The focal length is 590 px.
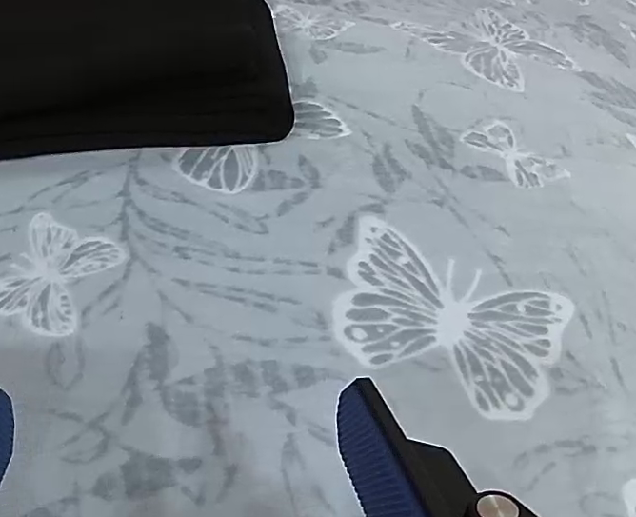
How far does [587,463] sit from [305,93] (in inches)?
10.83

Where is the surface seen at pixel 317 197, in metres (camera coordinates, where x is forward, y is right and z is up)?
(0.297, 0.000, 0.030)

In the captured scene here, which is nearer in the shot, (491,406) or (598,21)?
(491,406)

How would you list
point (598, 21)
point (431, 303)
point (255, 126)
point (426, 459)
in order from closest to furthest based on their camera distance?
1. point (426, 459)
2. point (431, 303)
3. point (255, 126)
4. point (598, 21)

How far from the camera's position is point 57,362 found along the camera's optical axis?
8.17 inches

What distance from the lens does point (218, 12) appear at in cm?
34.1

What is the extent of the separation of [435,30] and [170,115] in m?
0.280

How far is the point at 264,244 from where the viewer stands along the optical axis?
268mm

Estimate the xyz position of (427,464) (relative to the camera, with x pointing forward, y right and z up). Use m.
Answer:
(0.095, 0.020, -0.034)

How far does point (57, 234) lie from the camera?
256 mm

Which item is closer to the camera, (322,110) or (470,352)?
(470,352)

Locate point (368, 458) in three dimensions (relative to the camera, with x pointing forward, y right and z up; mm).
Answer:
(107, 11, -37)

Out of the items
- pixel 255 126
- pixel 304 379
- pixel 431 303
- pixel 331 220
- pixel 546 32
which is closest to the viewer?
pixel 304 379

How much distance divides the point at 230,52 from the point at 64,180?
0.375 ft

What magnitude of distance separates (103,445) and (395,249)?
0.517 ft

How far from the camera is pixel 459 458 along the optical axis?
205mm

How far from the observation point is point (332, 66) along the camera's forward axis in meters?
0.406

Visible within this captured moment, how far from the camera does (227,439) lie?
0.198m

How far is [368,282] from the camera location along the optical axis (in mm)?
262

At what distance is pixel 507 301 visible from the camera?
264mm

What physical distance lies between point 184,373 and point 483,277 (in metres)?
0.145

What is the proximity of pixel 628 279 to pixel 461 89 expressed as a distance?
0.187m

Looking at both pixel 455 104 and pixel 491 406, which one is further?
pixel 455 104
